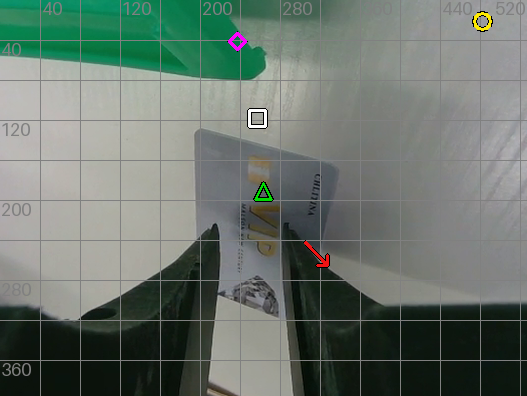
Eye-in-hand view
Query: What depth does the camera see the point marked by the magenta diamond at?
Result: 8.1 centimeters.
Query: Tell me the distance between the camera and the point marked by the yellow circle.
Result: 9.2 centimeters.
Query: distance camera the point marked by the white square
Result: 13.1 centimeters.
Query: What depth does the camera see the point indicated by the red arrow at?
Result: 15.4 centimeters.
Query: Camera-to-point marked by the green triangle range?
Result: 14.6 centimeters.
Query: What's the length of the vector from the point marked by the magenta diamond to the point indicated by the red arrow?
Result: 9.9 centimeters.
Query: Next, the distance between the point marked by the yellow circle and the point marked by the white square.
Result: 6.9 centimeters.
